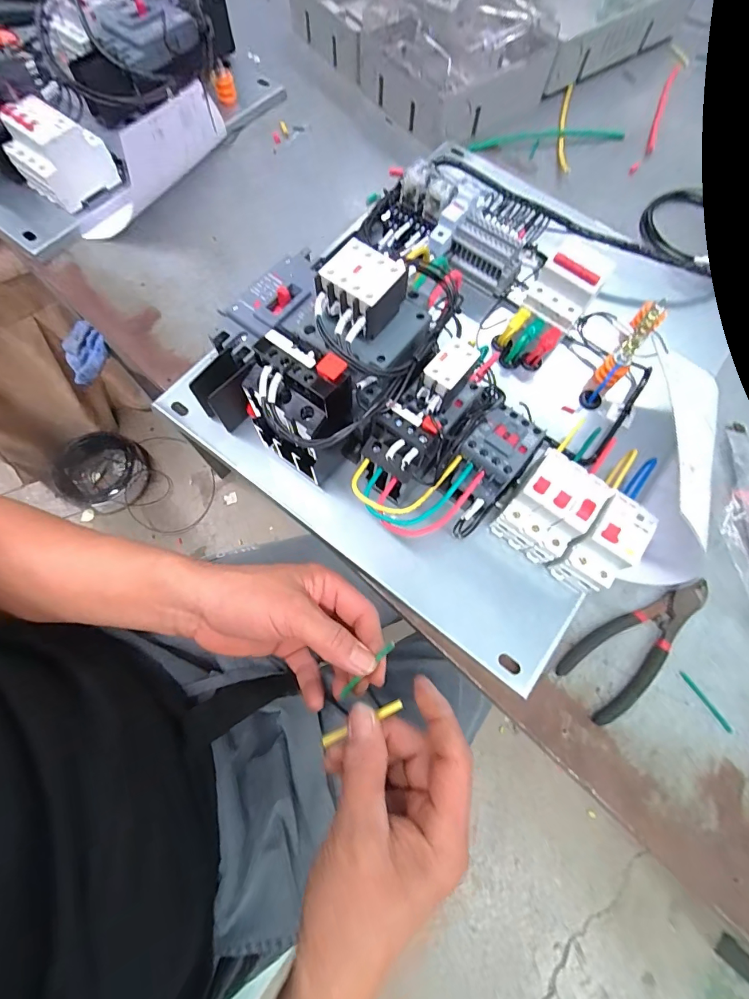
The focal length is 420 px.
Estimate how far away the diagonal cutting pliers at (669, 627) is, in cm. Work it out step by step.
Edge pixels: (704, 580), (596, 724)
Real size across the view ≈ 15.5 cm
Apparent size = √((704 − 596)² + (724 − 580)²) = 180 px
Depth = focal length × real size ÷ apparent size = 420 × 15.5 ÷ 180 = 36.2 cm
